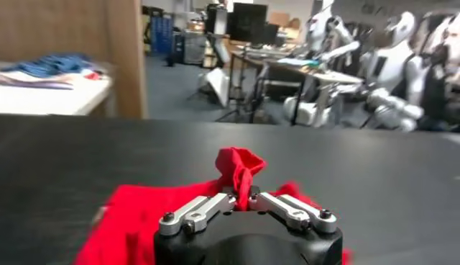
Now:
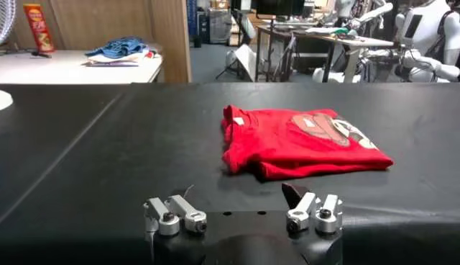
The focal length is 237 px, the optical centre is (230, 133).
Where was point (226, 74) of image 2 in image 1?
[197, 96]
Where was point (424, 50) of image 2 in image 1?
[389, 89]
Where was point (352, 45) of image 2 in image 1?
[323, 80]
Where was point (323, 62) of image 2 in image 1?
[295, 91]
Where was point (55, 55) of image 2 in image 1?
out of view
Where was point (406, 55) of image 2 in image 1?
[373, 95]
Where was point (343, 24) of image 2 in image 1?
[313, 57]
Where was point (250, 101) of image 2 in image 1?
[200, 153]
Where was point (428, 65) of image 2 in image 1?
[393, 105]
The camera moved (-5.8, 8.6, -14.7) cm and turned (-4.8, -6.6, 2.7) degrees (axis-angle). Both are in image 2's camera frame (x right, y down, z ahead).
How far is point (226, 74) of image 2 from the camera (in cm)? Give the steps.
Same point in image 1: (197, 96)
Lens distortion: small
With the camera's turn undone = (197, 96) rotated by (4.8, 6.6, -2.7) degrees = (222, 77)
Shift in x = 222 − 226 = -4 px, too small to triangulate
Estimated depth ≈ 370.3 cm
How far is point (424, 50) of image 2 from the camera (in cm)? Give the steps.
Same point in image 1: (389, 89)
Lens distortion: small
With the camera's turn undone = (389, 89) rotated by (4.8, 6.6, -2.7) degrees = (433, 54)
Shift in x = 433 − 424 = 9 px, too small to triangulate
Estimated depth ≈ 175.8 cm
